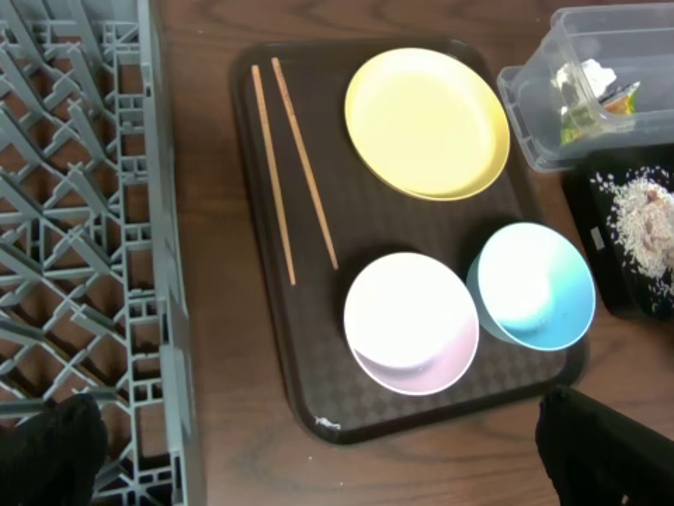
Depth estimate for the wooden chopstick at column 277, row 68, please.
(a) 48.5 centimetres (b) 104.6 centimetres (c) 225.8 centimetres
(a) 48.5 centimetres
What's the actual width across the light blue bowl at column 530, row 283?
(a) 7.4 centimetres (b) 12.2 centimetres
(b) 12.2 centimetres
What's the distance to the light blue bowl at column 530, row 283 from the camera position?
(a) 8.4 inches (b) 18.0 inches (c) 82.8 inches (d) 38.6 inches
(b) 18.0 inches
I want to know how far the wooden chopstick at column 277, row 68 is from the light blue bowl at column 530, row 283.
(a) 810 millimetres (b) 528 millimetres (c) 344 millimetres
(c) 344 millimetres
